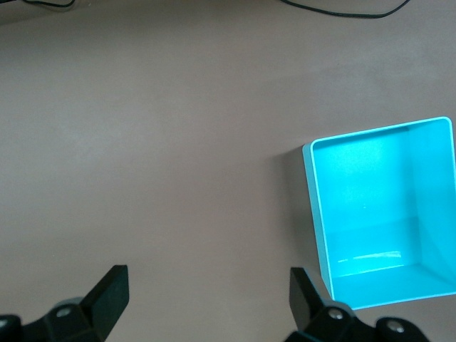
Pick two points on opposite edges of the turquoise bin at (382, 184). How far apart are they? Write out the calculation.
Actual size ≈ 33.7 cm
Edge pixels: (375, 129), (401, 301)
Apparent size = √((401 − 375)² + (301 − 129)²) = 174 px
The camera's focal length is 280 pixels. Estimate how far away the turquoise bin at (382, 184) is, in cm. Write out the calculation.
Depth = focal length × actual size ÷ apparent size = 280 × 33.7 ÷ 174 = 54.2 cm
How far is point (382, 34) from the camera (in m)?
0.546
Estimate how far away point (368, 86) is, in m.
0.557
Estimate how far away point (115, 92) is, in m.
0.564
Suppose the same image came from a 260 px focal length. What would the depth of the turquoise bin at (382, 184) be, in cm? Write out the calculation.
Depth = focal length × actual size ÷ apparent size = 260 × 33.7 ÷ 174 = 50.4 cm
